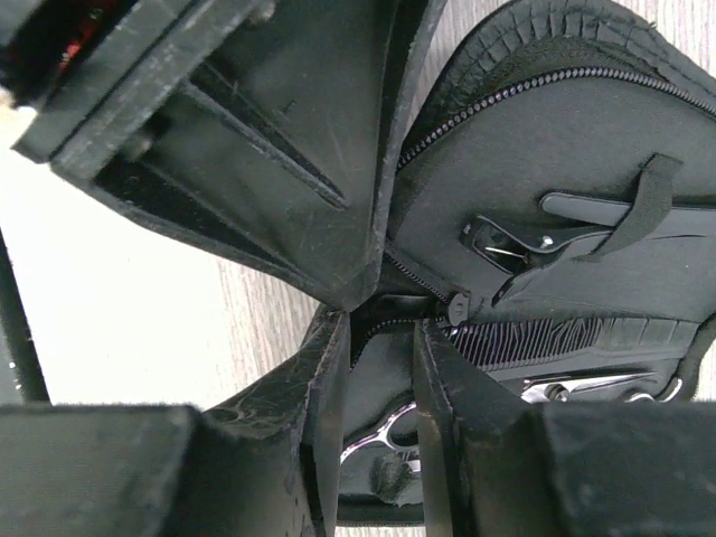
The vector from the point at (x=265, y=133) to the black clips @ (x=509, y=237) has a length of 0.09 meters.
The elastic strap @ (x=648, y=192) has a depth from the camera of 0.16 meters.
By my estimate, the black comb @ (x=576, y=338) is 0.21 meters from the camera.
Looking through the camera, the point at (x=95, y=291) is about 0.20 meters away.
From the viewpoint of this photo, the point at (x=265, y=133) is 0.09 meters away.
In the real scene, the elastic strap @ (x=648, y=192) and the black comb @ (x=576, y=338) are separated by 0.08 meters, point to point.
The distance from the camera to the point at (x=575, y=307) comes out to 0.20 meters.
